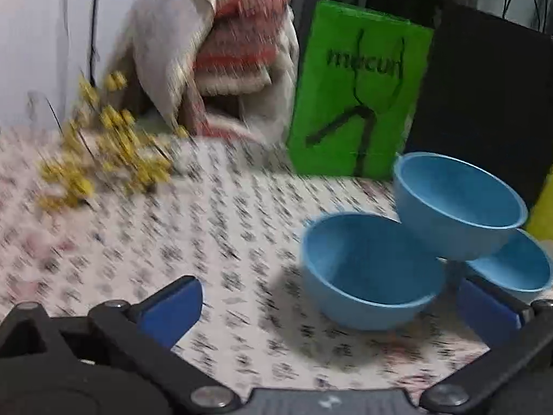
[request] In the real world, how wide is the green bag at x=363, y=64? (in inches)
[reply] 7.6 inches.
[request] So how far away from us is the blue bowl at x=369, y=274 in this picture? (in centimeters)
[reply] 47.2 centimeters.
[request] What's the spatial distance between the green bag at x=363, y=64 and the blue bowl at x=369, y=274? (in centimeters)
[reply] 31.4 centimeters.
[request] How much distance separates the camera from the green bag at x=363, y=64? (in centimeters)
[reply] 59.8 centimeters.
